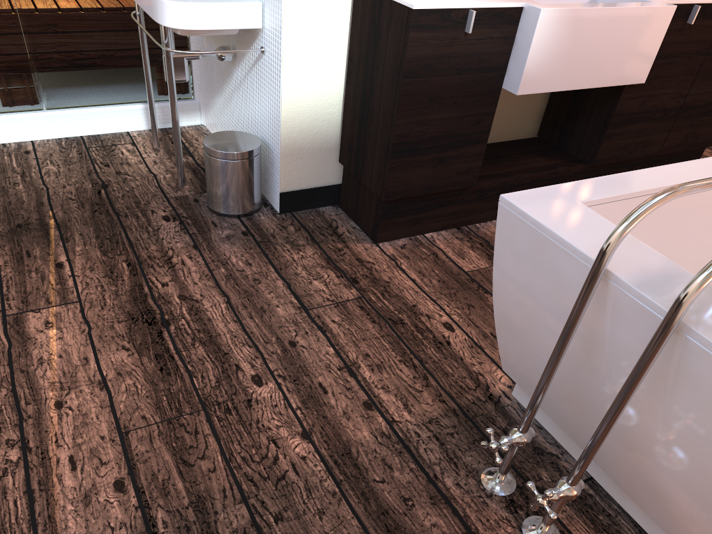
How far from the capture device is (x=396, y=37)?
6.36ft

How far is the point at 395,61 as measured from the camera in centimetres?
197

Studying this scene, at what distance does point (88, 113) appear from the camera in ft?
9.61

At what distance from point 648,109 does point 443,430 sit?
5.78 ft

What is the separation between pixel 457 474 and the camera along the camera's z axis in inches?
59.8

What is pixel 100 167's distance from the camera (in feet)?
8.89

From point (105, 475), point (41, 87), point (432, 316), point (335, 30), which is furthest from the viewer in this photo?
point (41, 87)

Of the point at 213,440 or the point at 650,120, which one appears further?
the point at 650,120

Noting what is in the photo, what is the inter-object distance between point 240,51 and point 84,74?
1.05 meters

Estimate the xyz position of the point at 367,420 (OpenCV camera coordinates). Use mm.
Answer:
(32, 410, 1634)

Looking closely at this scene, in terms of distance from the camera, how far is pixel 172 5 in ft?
6.76

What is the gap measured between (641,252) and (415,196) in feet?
4.07

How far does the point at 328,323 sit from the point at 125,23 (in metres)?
1.80

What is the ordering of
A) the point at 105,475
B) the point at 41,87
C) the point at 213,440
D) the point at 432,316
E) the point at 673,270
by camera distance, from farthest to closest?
1. the point at 41,87
2. the point at 432,316
3. the point at 213,440
4. the point at 105,475
5. the point at 673,270

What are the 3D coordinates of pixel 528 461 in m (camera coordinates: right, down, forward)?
(0.44, 0.50, 1.57)

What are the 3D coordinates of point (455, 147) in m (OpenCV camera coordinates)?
(0.35, -0.43, 2.23)

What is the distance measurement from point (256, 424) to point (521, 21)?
150 centimetres

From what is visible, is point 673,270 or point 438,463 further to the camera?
point 438,463

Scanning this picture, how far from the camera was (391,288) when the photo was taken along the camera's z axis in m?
2.14

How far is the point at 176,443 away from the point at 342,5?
151 cm

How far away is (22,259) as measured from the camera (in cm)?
209

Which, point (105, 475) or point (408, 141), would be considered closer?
point (105, 475)

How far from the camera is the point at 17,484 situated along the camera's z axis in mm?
1389
